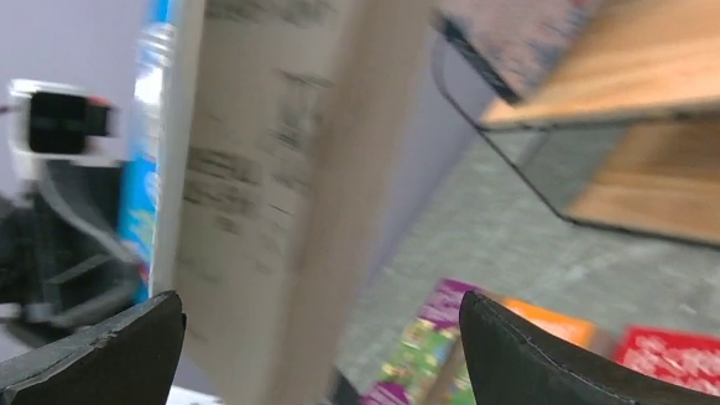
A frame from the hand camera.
Q: If the red book at (x=687, y=361) were shoved to the left across the picture, would it head toward the middle or the edge?
A: the edge B: the middle
A: B: the middle
Q: Would a gripper starting at the left edge of the image have more or less risk of hitting the wooden board at (x=647, y=57) than one at the right edge?
A: less B: more
A: A: less
Q: Compared with the right side of the image, does the left side show less or more of the wooden board at (x=647, y=57)?
A: more B: less
A: B: less
